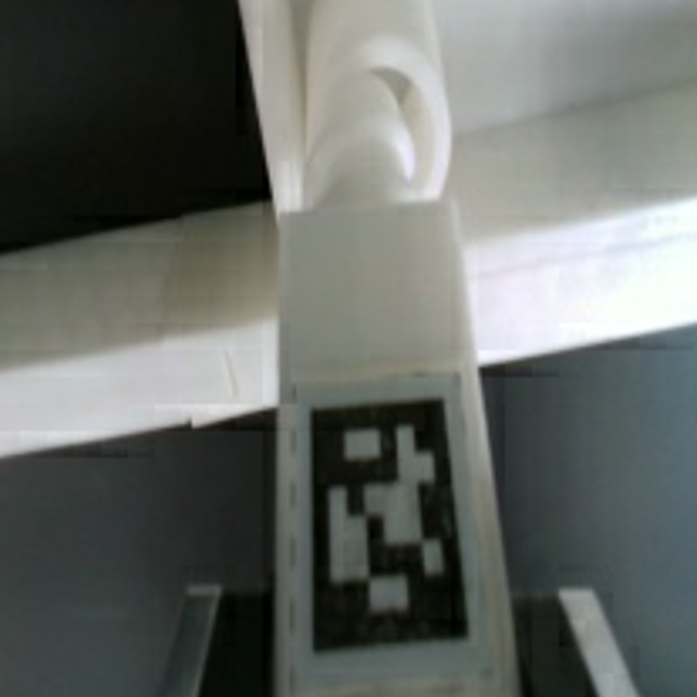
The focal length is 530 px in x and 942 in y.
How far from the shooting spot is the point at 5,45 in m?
0.141

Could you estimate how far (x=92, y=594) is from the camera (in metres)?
0.262

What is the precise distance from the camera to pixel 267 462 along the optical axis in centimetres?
22.2

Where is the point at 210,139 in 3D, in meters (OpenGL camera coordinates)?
(-0.040, 0.034, -0.154)

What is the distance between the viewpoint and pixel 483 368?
0.203 meters

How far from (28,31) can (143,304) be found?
0.159 ft

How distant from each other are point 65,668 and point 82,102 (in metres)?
0.216

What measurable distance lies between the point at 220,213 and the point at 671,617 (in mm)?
272

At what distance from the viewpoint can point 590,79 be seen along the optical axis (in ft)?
0.485

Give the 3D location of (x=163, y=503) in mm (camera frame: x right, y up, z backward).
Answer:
(-80, -38, -231)

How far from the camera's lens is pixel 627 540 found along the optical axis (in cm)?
25.5

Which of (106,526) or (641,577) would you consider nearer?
(106,526)

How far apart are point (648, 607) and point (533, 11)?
0.730 ft

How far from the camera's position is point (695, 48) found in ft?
0.475

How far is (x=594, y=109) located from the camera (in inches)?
5.90

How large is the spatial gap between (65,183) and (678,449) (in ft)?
0.788

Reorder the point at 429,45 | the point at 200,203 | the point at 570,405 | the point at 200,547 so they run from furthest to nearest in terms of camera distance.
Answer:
1. the point at 200,547
2. the point at 570,405
3. the point at 200,203
4. the point at 429,45

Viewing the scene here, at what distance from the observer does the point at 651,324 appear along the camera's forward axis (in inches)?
5.89

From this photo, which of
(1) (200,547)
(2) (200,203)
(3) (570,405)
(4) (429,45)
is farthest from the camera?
(1) (200,547)

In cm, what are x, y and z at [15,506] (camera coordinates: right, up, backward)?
(-14.3, -3.8, -23.0)

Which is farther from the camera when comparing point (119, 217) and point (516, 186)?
point (119, 217)

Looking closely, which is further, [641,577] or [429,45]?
[641,577]

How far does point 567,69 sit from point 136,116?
12.0 cm
